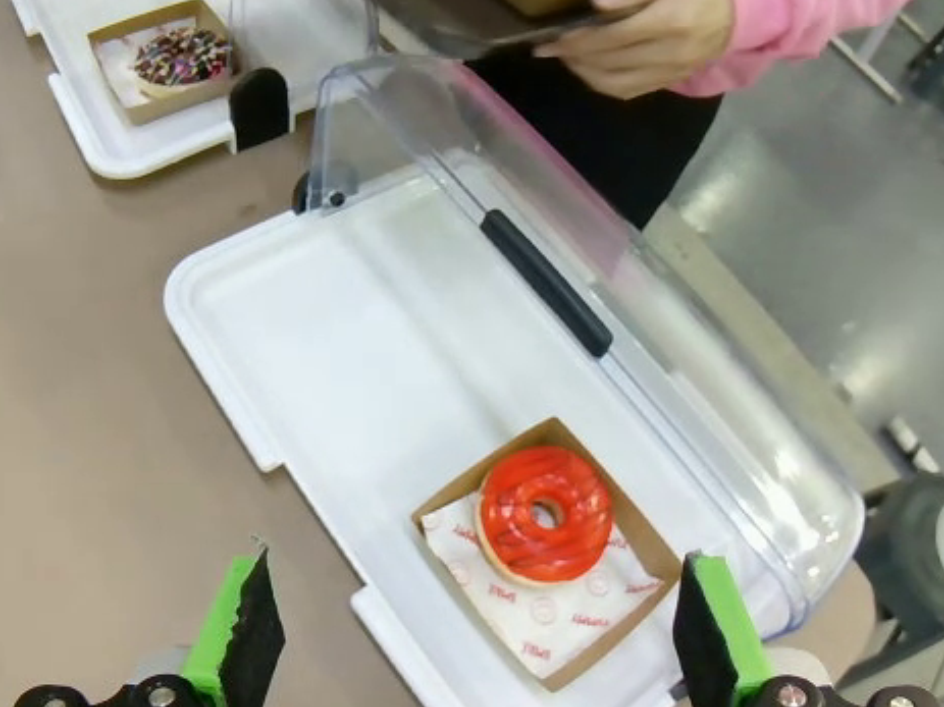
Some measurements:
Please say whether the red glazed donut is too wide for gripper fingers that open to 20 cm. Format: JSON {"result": false}
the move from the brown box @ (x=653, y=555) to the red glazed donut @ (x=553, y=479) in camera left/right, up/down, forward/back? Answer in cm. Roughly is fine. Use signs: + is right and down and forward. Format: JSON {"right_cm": -7, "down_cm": -6, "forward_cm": -1}
